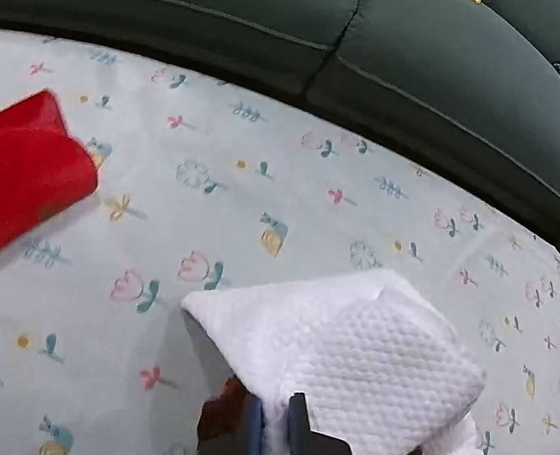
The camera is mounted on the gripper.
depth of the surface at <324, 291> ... 153 millimeters
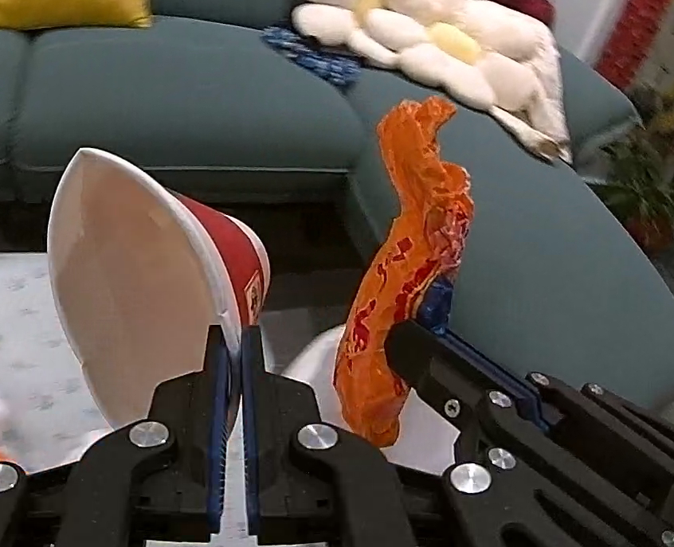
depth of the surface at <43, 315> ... 413 millimeters
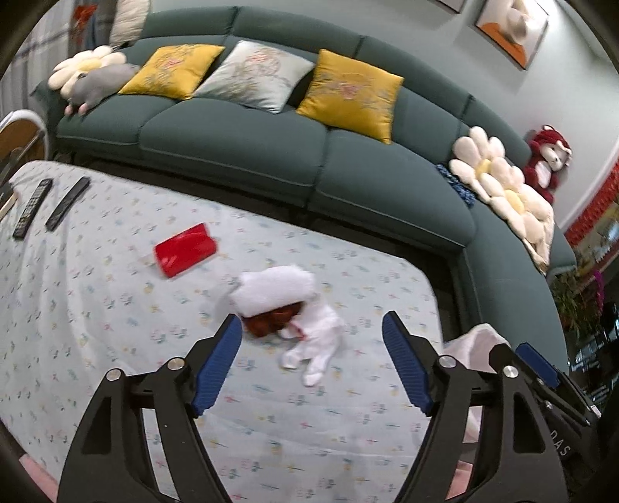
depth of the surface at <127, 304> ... 254 millimeters
